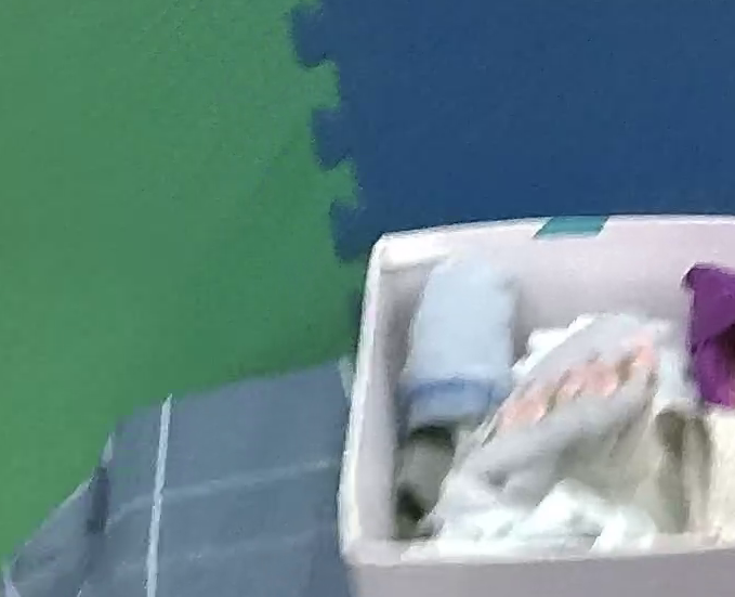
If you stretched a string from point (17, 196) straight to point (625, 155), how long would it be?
18.4 inches
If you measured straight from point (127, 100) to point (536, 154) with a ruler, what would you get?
11.8 inches
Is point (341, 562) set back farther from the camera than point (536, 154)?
nope
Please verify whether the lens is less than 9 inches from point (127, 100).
nope
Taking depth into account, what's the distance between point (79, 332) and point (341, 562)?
12.4 inches
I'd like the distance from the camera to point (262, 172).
19.0 inches
